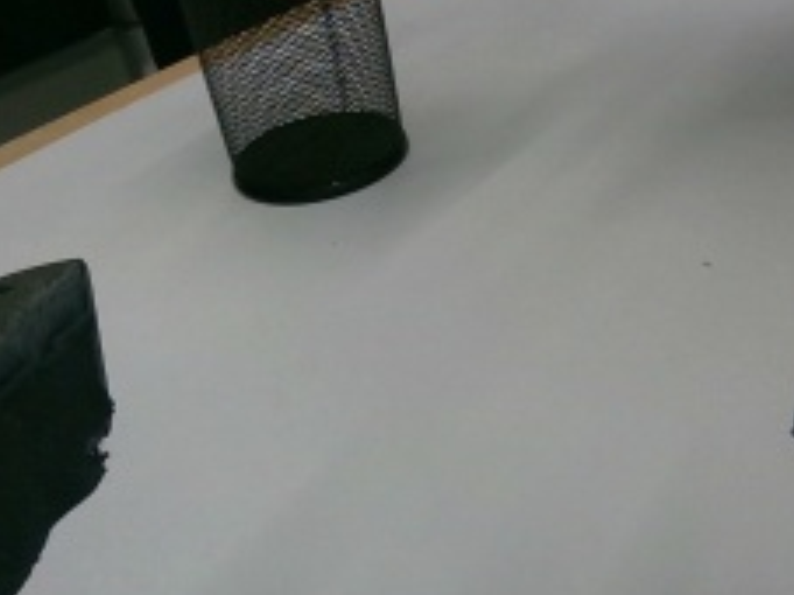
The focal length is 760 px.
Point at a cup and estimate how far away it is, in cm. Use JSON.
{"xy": [295, 54], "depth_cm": 29.3}
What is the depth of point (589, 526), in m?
0.18
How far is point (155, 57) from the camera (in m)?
1.83
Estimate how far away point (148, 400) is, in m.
0.24
